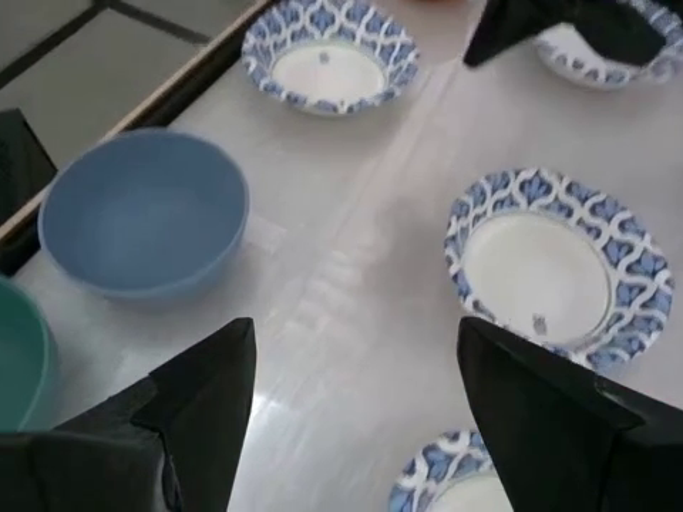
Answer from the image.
How far are the fingers' ends from the blue bowl at <147, 204> in cm? No need to be exact. Answer in JSON.
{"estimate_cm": 34}

